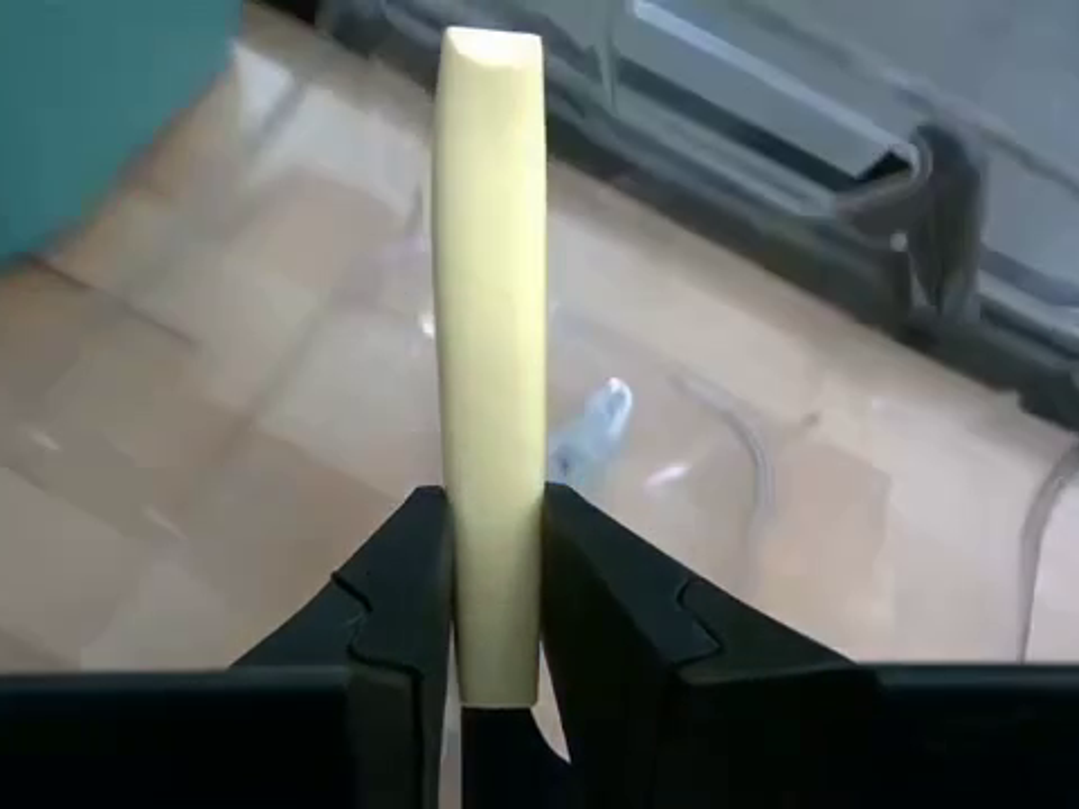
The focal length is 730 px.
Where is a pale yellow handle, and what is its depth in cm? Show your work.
Location: (488, 225)
Opposite edges: (439, 367), (545, 367)
Size in pixels = 545 − 439 = 106 px
Physical size ≈ 1.3 cm
Depth = focal length × physical size ÷ size in pixels = 730 × 1.3 ÷ 106 = 9.0 cm
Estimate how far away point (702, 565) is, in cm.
21.3
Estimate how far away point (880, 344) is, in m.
0.256
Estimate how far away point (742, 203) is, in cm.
26.0
